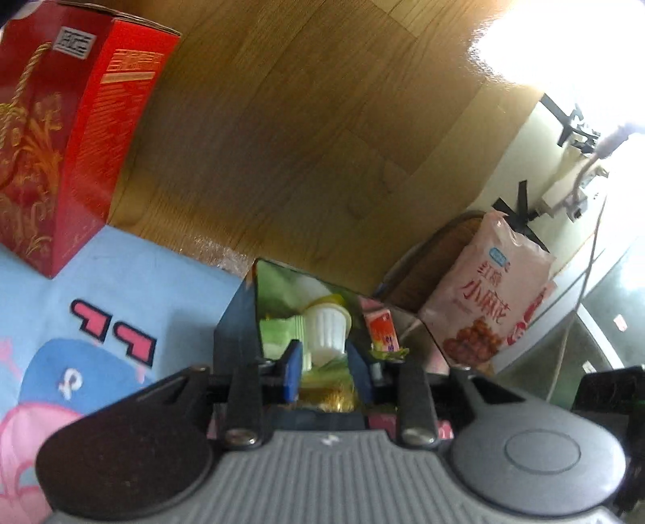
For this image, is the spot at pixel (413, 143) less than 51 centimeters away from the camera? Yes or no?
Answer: yes
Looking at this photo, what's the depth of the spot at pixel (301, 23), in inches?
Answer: It's 7.3 inches away.
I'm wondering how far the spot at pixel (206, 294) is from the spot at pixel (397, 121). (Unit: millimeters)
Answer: Roughly 245 millimeters.
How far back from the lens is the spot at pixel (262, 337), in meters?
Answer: It's about 0.163 meters away.
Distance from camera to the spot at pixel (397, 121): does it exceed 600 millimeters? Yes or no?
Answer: no
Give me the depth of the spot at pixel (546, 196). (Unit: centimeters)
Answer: The camera is 35.6 centimeters from the spot at pixel (546, 196).
